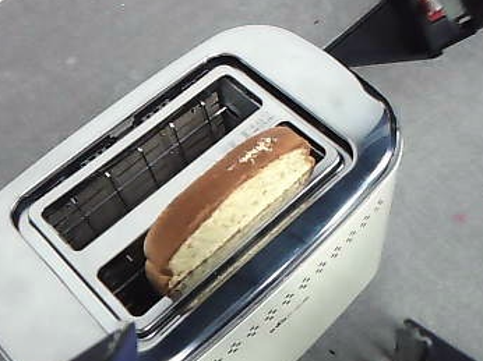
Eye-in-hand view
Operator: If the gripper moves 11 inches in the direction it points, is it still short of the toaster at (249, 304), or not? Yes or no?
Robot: No
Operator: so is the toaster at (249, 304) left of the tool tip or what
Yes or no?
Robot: Yes
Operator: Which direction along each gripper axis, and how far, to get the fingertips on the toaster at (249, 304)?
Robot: Left by 0.4 inches, then down by 3.3 inches, then forward by 6.8 inches
